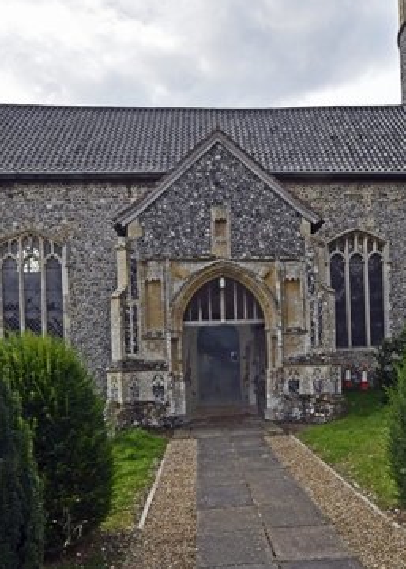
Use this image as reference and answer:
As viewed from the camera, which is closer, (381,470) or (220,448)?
(381,470)

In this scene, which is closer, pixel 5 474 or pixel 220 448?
pixel 5 474

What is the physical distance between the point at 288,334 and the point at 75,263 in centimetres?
812

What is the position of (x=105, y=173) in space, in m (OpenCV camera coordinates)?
(-3.23, -3.68, 20.61)

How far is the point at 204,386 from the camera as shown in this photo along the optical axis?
87.8ft

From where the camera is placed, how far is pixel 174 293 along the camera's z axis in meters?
16.2

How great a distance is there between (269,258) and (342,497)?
8.69 meters

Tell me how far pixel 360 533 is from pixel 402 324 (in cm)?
1445

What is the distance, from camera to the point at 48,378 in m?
6.87

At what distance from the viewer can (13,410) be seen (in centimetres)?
438

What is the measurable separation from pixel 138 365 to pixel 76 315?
5.40 metres

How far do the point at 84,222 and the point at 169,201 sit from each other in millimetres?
5142

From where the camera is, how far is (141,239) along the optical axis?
645 inches

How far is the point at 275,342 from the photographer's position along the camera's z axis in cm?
1632

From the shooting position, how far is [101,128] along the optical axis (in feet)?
78.7

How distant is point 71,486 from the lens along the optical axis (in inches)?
267

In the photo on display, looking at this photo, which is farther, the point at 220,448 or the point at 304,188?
the point at 304,188

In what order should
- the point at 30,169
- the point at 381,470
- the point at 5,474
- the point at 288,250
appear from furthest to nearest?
1. the point at 30,169
2. the point at 288,250
3. the point at 381,470
4. the point at 5,474

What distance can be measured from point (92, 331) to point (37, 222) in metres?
4.05

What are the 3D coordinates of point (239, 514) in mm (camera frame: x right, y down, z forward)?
(492, 3103, 8071)

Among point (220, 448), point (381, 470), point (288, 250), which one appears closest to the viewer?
point (381, 470)

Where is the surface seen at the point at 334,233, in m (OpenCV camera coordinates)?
(4.51, -1.75, 20.72)

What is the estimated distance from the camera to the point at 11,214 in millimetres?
20621
